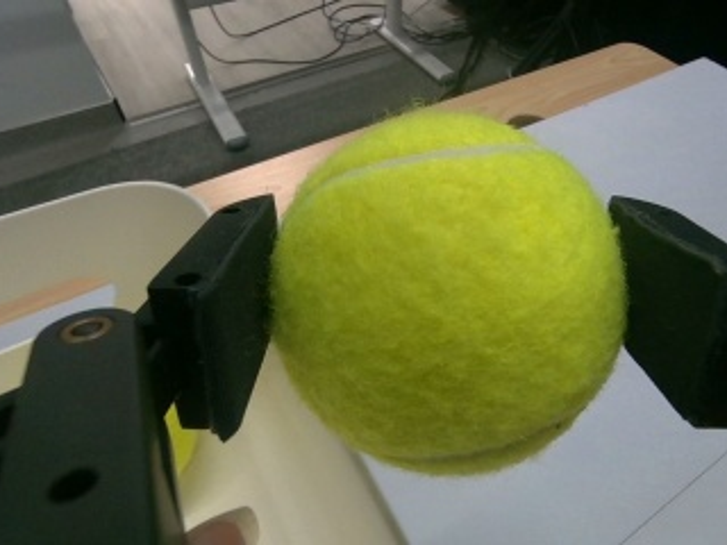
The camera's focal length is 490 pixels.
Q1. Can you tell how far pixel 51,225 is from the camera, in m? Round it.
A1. 0.20 m or so.

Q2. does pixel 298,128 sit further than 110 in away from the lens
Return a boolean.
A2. false

